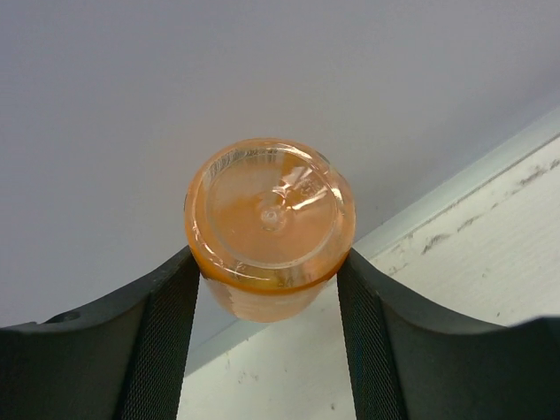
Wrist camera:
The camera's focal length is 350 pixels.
* **depth reading for the stubby orange bottle @ <270, 218>:** 123 millimetres
* **depth reading for pixel <537, 286>:** 181 millimetres
* **depth reading for pixel <234, 23>:** 158 millimetres
* **depth reading for pixel <173, 108>:** 174 millimetres
* **depth reading for pixel <269, 146>:** 132 millimetres
* **depth reading for pixel <12, 82>:** 149 millimetres
* **camera depth of pixel <270, 102>:** 186 millimetres
